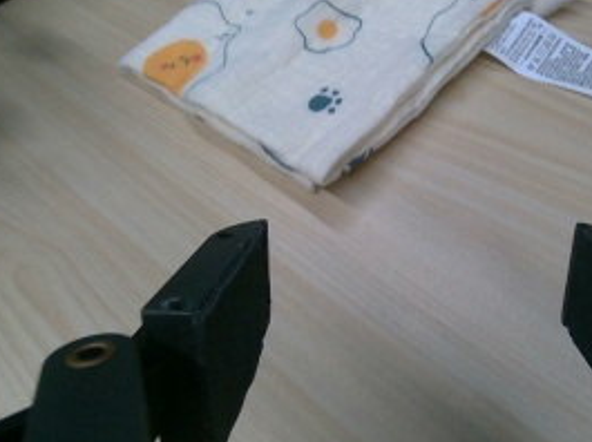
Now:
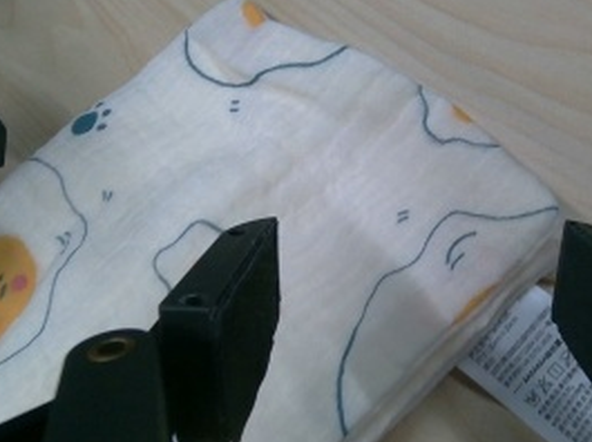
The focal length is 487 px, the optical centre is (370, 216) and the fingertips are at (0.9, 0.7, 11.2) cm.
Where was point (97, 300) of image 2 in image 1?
[253, 54]
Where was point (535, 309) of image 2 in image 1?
[524, 20]
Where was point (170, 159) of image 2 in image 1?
out of view
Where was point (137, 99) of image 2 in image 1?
out of view
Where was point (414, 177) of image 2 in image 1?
out of view
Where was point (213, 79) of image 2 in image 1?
out of view
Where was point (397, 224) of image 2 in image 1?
out of view
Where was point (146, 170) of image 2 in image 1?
out of view
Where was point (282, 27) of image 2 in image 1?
out of view
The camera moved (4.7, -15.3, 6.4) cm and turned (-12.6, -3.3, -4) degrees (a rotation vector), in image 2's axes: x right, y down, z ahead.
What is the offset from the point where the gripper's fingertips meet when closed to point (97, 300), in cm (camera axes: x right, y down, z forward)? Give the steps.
Same point in image 1: (253, 54)
Lens distortion: small
Without the rotation = (253, 54) rotated by (12.6, 3.3, 4) degrees = (288, -82)
Parallax in y = -82 - 300 = -382 px
Pixels from centre = -82 - 216 = -298 px
Depth = (focal length · move down - pixels from centre · move ahead) / parallax = (487 · (-15.3) - (-298) · 6.4) / (-382) = (-7451.1 - (-1907.2)) / (-382) = -5543.9 / (-382) = 14.5 cm
Right of the camera = (x - centre x) · depth / focal length = (97 - 370) · 14.5 / 487 = -8.1 cm
Down from the camera = (y - centre y) · depth / focal length = (300 - 216) · 14.5 / 487 = 2.5 cm
From the fingertips = (right, down, depth) - fingertips = (-8.1, 2.5, 14.5) - (0.9, 0.7, 11.2) = (-9.0, 1.8, 3.3) cm
Between the fingers? no
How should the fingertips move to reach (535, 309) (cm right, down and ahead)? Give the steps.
Same point in image 1: (524, 20)
Lens distortion: small
Without the rotation = (524, 20) rotated by (12.6, 3.3, 4) degrees = (597, -111)
Parallax in y = -111 - 309 = -420 px
Pixels from centre = -111 - 216 = -327 px
Depth = (focal length · move down - pixels from centre · move ahead) / parallax = (487 · (-15.3) - (-327) · 6.4) / (-420) = (-7451.1 - (-2092.8)) / (-420) = -5358.3 / (-420) = 12.8 cm
Right of the camera = (x - centre x) · depth / focal length = (535 - 370) · 12.8 / 487 = 4.3 cm
Down from the camera = (y - centre y) · depth / focal length = (309 - 216) · 12.8 / 487 = 2.4 cm
From the fingertips = (right, down, depth) - fingertips = (4.3, 2.4, 12.8) - (0.9, 0.7, 11.2) = (3.4, 1.7, 1.6) cm
Between the fingers? no
